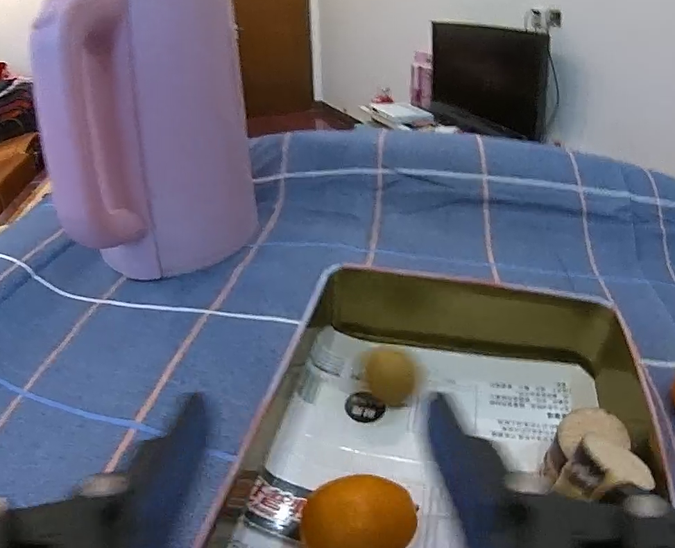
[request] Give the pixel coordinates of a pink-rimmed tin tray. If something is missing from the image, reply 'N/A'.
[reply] 467,285
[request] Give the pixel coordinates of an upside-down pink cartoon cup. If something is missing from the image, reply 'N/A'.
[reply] N/A
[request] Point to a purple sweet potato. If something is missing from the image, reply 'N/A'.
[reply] N/A
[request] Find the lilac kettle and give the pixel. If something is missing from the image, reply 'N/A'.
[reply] 148,125
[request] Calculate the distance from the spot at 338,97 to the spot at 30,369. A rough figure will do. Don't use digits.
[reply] three thousand nine hundred sixteen millimetres
